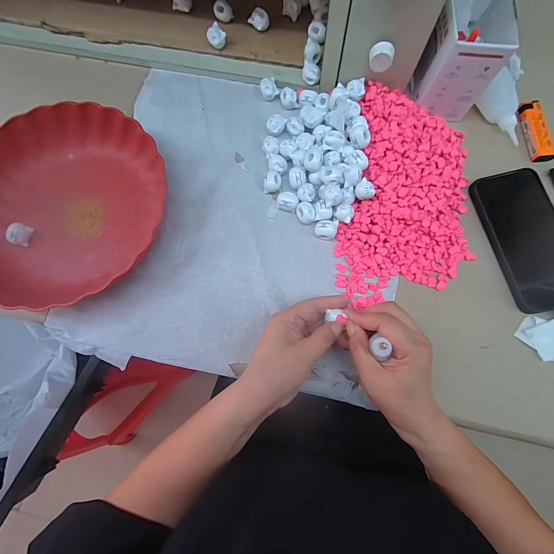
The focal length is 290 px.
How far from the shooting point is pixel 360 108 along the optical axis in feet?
1.16

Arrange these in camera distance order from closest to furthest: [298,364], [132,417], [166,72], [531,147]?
[298,364], [531,147], [166,72], [132,417]

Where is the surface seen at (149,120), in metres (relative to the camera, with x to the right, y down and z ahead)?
(-0.167, -0.206, 0.381)

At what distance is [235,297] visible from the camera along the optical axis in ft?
1.08

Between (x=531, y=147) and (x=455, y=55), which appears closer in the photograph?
(x=455, y=55)

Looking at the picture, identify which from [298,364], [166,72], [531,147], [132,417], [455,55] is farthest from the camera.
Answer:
[132,417]

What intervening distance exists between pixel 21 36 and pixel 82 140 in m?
0.21

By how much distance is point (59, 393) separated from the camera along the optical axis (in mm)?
462

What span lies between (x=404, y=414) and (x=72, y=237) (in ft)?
1.37

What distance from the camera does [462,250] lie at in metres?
0.33

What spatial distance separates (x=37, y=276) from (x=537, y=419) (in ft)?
1.89

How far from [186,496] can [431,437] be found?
8.69 inches

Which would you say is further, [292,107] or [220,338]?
[292,107]

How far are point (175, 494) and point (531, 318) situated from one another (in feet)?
1.30

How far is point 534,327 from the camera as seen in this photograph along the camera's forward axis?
0.31 m

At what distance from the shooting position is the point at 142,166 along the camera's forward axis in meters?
0.37

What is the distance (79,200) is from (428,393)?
0.45 m

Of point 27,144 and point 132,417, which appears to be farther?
point 132,417

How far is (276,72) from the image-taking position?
1.291ft

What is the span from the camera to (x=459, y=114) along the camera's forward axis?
0.36 metres

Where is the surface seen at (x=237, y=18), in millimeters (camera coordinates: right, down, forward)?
(-56, -366, 411)

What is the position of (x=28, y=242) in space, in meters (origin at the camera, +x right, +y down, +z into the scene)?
(-0.308, -0.042, 0.359)

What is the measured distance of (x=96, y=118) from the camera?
0.36 m
